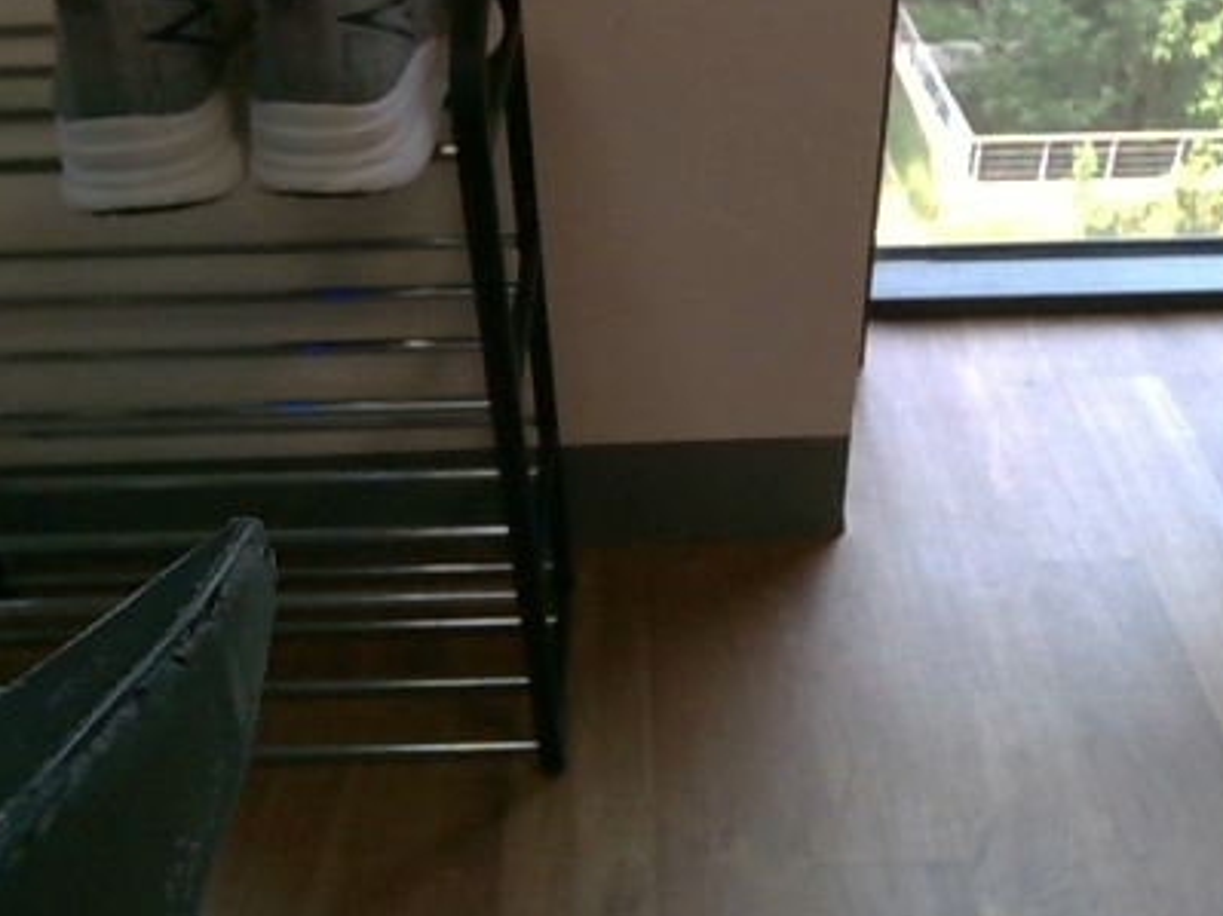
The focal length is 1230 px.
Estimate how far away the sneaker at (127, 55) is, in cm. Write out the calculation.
True size ~ 7.7 cm
Opposite edges: (57, 61), (234, 47)
Size in the image = sqrt((234 - 57)**2 + (61 - 47)**2) = 178 px
Depth = focal length * true size / size in the image = 1230 * 7.7 / 178 = 53.2 cm
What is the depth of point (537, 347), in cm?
80.8
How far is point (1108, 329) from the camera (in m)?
1.328
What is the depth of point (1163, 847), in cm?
82.9
